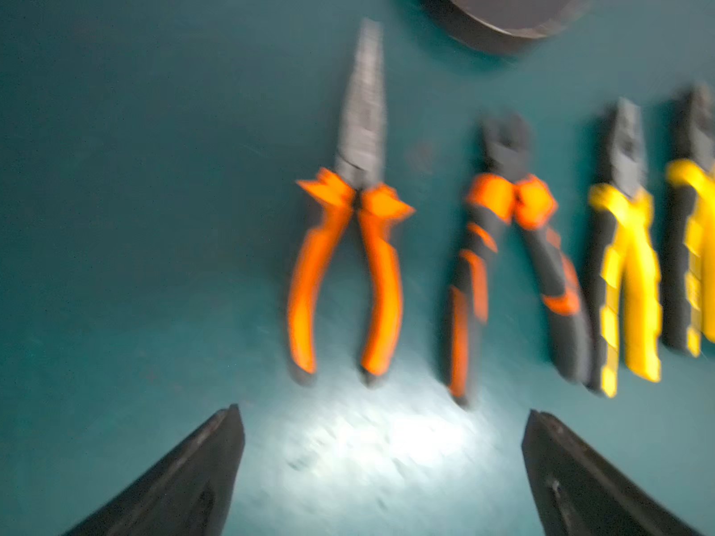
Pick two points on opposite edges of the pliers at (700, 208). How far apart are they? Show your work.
Actual size ≈ 17.9 cm
Edge pixels: (700, 84), (700, 342)
Size in the image = 342 − 84 = 258 px
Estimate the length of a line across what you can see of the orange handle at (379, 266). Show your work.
Actual size ≈ 9.0 cm
Edge pixels: (367, 372), (389, 187)
Size in the image = √((389 − 367)² + (372 − 187)²) = 186 px
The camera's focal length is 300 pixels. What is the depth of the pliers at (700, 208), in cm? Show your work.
Depth = focal length × actual size / size in the image = 300 × 17.9 / 258 = 20.8 cm
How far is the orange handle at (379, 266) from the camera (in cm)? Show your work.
Depth = focal length × actual size / size in the image = 300 × 9.0 / 186 = 14.5 cm
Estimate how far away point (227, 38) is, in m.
0.142
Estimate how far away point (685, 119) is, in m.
0.209
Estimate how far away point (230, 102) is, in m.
0.143
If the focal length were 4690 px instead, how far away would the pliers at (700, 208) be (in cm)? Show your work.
Depth = focal length × actual size / size in the image = 4690 × 17.9 / 258 = 325.4 cm
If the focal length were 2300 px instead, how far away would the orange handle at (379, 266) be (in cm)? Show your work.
Depth = focal length × actual size / size in the image = 2300 × 9.0 / 186 = 111.3 cm
